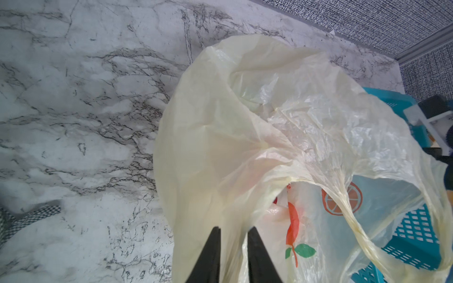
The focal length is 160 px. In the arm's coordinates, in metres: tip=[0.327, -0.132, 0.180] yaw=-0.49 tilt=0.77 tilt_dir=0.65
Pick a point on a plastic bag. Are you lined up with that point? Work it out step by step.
Plastic bag: at (328, 143)
Going straight down, the gripper lands at: (231, 233)
Error right in the image ≈ 0.110 m
Error up in the image ≈ 0.062 m
Image right, in the arm's axes = (cos(yaw), sin(yaw)) = (cos(-0.49), sin(-0.49)) = (0.882, -0.471)
Image up, in the arm's axes = (-sin(yaw), cos(yaw)) = (0.471, 0.882)
Move = error right × image right + error up × image up = 0.110 × (0.882, -0.471) + 0.062 × (0.471, 0.882) = (0.126, 0.003) m
Target = tip + move = (0.327, -0.132) + (0.126, 0.003) = (0.453, -0.129) m
Distance to move = √(0.126² + 0.003²) = 0.126 m
Lined up (within 0.02 m)? 0.126 ≥ 0.02, so no
